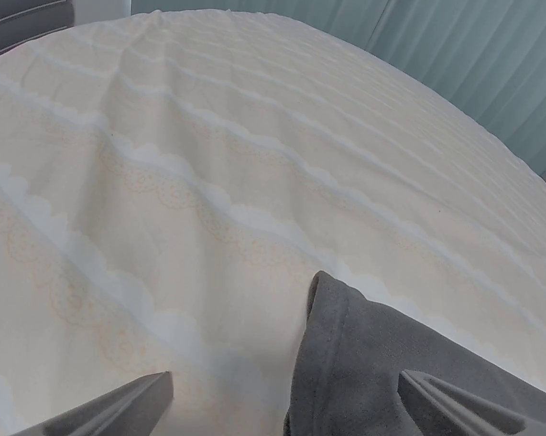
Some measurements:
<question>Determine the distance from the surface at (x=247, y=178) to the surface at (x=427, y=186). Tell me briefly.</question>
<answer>Roughly 20.0 centimetres.</answer>
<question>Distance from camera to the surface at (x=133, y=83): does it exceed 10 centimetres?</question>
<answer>Yes</answer>
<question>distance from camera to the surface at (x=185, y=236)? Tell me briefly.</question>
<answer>The camera is 12.2 centimetres from the surface at (x=185, y=236).</answer>
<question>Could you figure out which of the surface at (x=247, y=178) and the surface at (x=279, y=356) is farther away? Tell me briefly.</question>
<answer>The surface at (x=247, y=178).</answer>
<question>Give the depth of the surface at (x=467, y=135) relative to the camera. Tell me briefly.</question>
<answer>About 54.8 centimetres.</answer>
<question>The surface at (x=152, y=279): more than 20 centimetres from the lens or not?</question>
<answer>No</answer>
